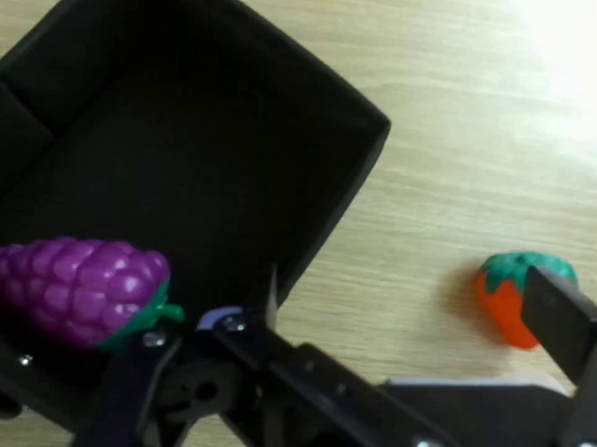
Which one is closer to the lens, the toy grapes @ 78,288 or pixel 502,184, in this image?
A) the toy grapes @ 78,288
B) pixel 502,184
A
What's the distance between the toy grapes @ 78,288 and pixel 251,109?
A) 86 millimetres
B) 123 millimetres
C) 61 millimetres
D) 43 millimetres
B
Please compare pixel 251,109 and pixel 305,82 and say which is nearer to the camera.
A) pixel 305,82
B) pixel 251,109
A
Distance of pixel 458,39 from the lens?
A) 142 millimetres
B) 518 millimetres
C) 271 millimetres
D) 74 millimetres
C
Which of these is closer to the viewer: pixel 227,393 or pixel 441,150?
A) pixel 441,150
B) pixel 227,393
B
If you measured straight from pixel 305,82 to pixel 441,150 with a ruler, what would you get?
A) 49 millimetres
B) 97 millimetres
B
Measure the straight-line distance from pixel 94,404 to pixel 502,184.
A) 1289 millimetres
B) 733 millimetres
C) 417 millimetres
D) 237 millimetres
D
